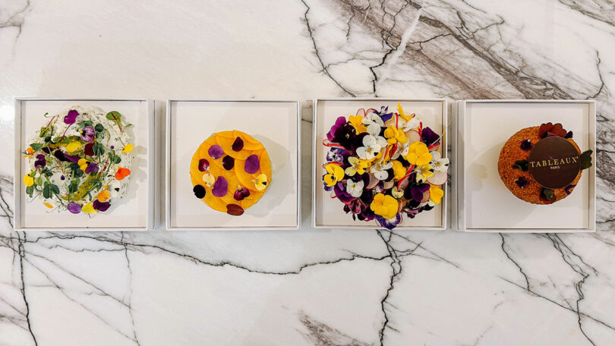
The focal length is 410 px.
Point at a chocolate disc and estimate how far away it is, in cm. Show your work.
Position in the image: (553, 162)
Edge pixels: (534, 145), (572, 180)
Size in pixels = sqrt((572 - 534)^2 + (180 - 145)^2) = 52 px
True size ≈ 5.3 cm
Distance from the camera = focal length * true size / size in pixels = 410 * 5.3 / 52 = 41.8 cm
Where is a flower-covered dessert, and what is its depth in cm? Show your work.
Position in the image: (383, 165)
Edge pixels: (324, 143), (443, 191)
Size in pixels = sqrt((443 - 324)^2 + (191 - 143)^2) = 128 px
True size ≈ 12.5 cm
Distance from the camera = focal length * true size / size in pixels = 410 * 12.5 / 128 = 40.0 cm
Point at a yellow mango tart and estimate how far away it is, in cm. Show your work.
Position in the image: (230, 171)
Edge pixels: (217, 210), (243, 132)
Size in pixels = sqrt((243 - 217)^2 + (210 - 132)^2) = 82 px
True size ≈ 8.6 cm
Distance from the camera = focal length * true size / size in pixels = 410 * 8.6 / 82 = 43.0 cm
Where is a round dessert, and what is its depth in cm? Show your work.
Position in the image: (79, 160)
Edge pixels: (39, 198), (123, 119)
Size in pixels = sqrt((123 - 39)^2 + (198 - 119)^2) = 115 px
True size ≈ 12.4 cm
Distance from the camera = focal length * true size / size in pixels = 410 * 12.4 / 115 = 44.2 cm
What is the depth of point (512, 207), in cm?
46.8
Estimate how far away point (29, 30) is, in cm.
49.5
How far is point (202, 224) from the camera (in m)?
0.464
